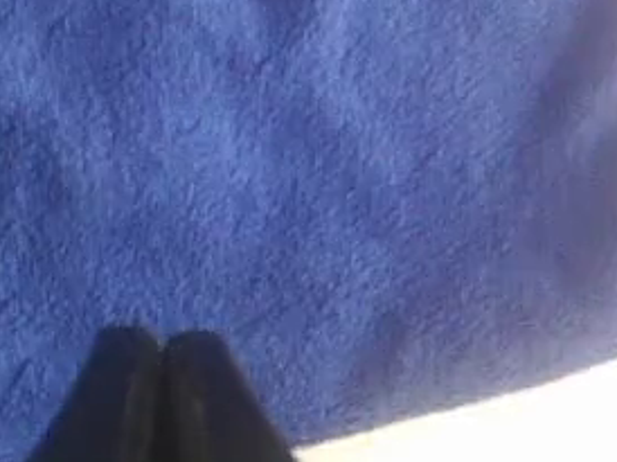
Q: What is the distance between the camera and the point at (68, 235)?
A: 18.0 cm
Q: Who's farther from the camera here, the point at (347, 104) or the point at (194, 391)?
A: the point at (347, 104)
Q: the depth at the point at (532, 190)?
A: 21.4 cm
Q: How far off is the point at (442, 381) from whoever took this picture?
A: 21.4 cm
Q: Give the depth of the point at (512, 140) relative to the camera.
A: 21.0 cm
Q: Compute the depth of the point at (492, 57) in camera coordinates.
A: 20.4 cm
